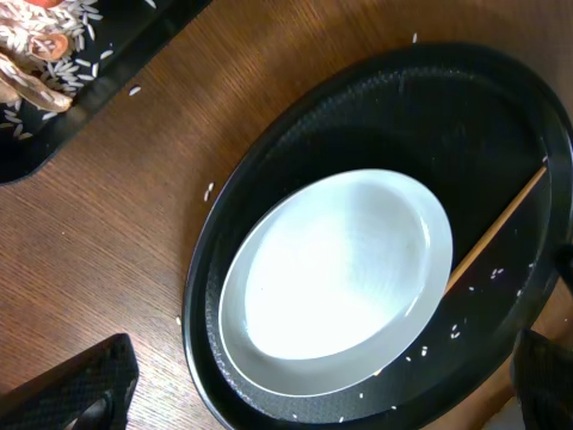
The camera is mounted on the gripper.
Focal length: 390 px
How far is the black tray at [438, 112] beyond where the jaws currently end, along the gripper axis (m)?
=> ~0.210 metres.
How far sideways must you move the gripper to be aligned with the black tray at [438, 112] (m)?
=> Right by 0.080 metres.
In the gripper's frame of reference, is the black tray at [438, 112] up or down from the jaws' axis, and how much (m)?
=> Up by 0.016 metres.
